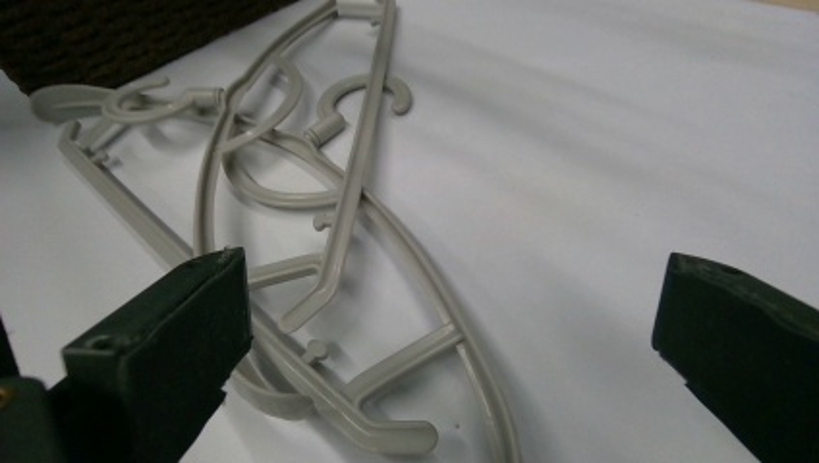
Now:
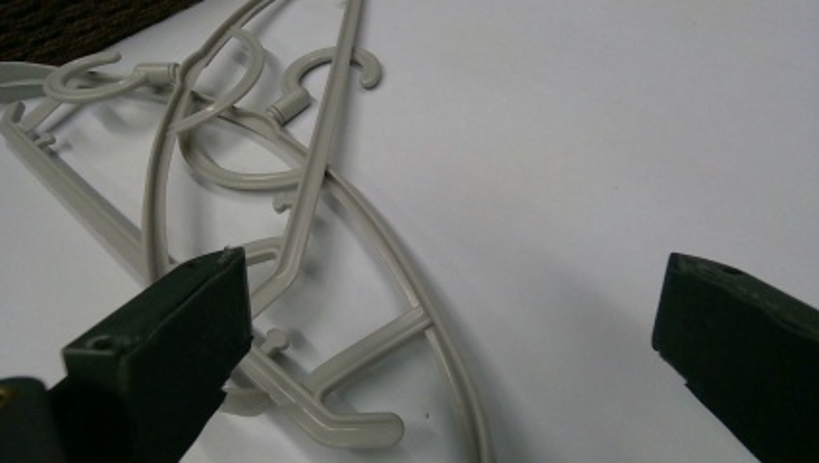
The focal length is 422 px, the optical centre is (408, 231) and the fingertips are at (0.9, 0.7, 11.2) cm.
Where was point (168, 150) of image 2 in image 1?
[215, 169]
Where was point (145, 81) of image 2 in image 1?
[192, 105]
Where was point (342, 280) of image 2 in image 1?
[377, 296]
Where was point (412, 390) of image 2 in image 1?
[443, 402]
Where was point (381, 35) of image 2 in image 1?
[410, 64]
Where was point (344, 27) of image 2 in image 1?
[377, 55]
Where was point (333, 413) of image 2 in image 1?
[371, 420]
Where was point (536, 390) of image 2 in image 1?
[561, 406]
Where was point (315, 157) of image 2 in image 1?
[352, 178]
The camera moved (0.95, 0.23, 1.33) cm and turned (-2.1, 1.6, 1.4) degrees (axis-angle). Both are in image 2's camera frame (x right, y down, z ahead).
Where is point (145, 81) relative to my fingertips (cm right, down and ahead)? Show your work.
Match in image 1: (192, 105)
Lens distortion: small
Corrected for the turn = (192, 105) rotated by (2.1, -1.6, -1.4) degrees = (171, 92)
Disparity in x = 171 - 145 = 26 px
Pixels from centre = 171 - 408 = -237 px
Depth = (focal length * move right - pixels from centre * move ahead) / disparity = (422 * 0.95 - (-237) * 1.33) / 26 = (400.9 - (-315.21)) / 26 = 716.11 / 26 = 27.5 cm
Right of the camera: about -17.3 cm
Down from the camera: about -9.9 cm
Offset = (right, down, depth) - fingertips = (-17.3, -9.9, 27.5) - (0.9, 0.7, 11.2) = (-18.2, -10.6, 16.3) cm
Between the fingers? no
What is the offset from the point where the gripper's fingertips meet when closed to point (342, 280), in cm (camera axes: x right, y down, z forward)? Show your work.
Match in image 1: (377, 296)
Lens distortion: small
Corrected for the turn = (377, 296) rotated by (2.1, -1.6, -1.4) degrees = (367, 281)
Disparity in x = 367 - 342 = 25 px
Pixels from centre = 367 - 408 = -41 px
Depth = (focal length * move right - pixels from centre * move ahead) / disparity = (422 * 0.95 - (-41) * 1.33) / 25 = (400.9 - (-54.53)) / 25 = 455.43 / 25 = 18.2 cm
Right of the camera = (x - centre x) * depth / focal length = (342 - 408) * 18.2 / 422 = -2.8 cm
Down from the camera = (y - centre y) * depth / focal length = (280 - 231) * 18.2 / 422 = 2.1 cm
Offset = (right, down, depth) - fingertips = (-2.8, 2.1, 18.2) - (0.9, 0.7, 11.2) = (-3.7, 1.4, 7.0) cm
Between the fingers? no
